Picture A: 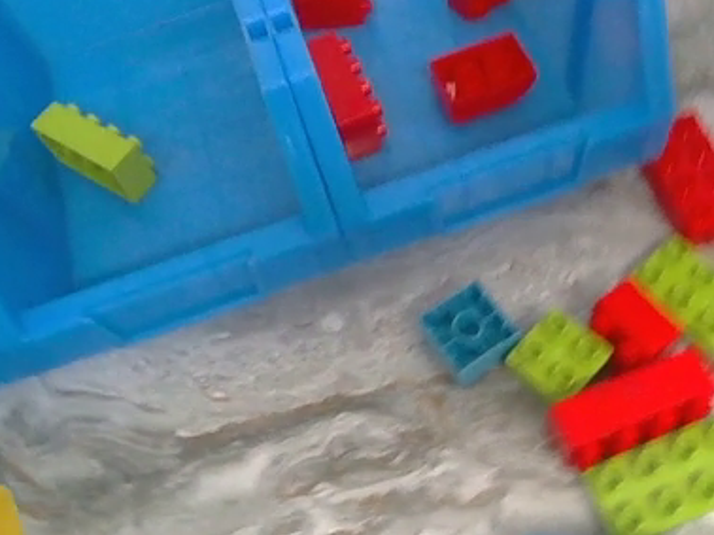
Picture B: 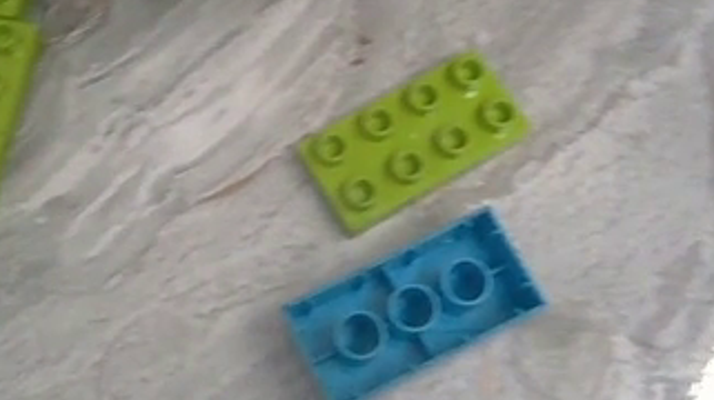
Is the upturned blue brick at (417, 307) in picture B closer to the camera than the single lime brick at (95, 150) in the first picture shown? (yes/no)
Yes
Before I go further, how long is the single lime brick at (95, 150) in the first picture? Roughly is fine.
Around 7 centimetres
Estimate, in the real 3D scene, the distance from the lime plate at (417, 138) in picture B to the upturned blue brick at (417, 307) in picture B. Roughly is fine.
Around 5 centimetres
